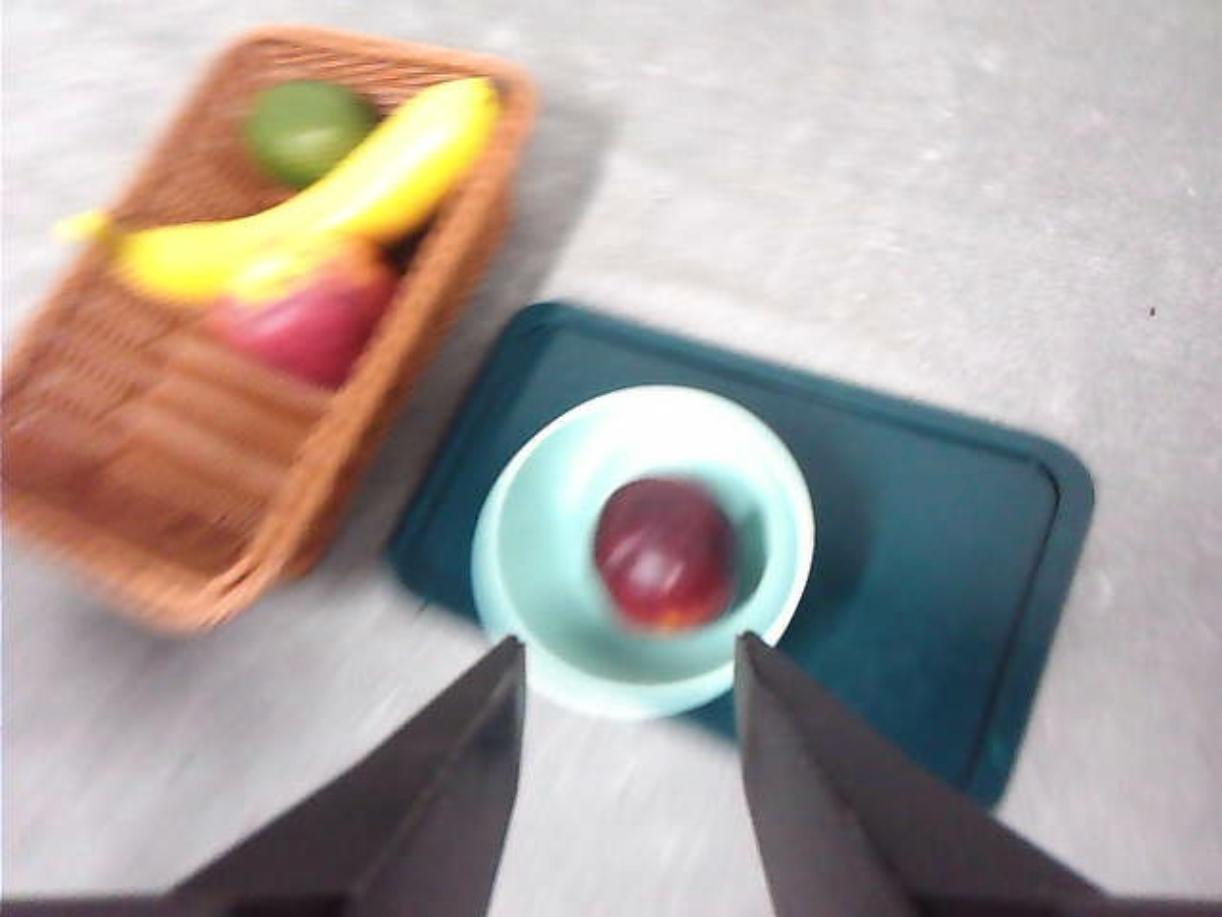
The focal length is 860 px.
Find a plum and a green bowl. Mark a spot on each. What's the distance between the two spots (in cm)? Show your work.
Plum: at (663, 554), depth ≈ 30.5 cm
Green bowl: at (554, 652), depth ≈ 31.3 cm
Gap in the image plane ≈ 5.4 cm
Depth gap = 31.3 − 30.5 = 0.8 cm
Total distance = √(gap in the image plane² + depth gap²) = √(5.4² + 0.8²) = 5.5 cm
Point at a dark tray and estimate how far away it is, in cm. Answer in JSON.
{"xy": [957, 554], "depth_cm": 33.8}
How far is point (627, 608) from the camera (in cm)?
31.5
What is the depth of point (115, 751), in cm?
38.5
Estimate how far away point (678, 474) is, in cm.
35.9
